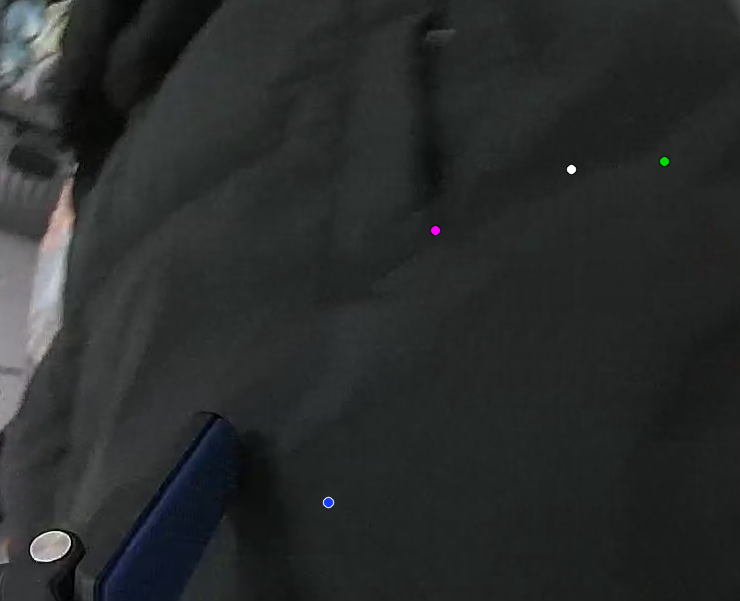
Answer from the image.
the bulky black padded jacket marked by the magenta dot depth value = 12.3 cm
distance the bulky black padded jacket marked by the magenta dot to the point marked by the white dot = 3.0 cm
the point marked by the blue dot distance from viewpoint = 10.9 cm
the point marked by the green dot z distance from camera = 9.9 cm
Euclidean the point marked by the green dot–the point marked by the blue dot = 8.8 cm
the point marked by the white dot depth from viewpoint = 10.9 cm
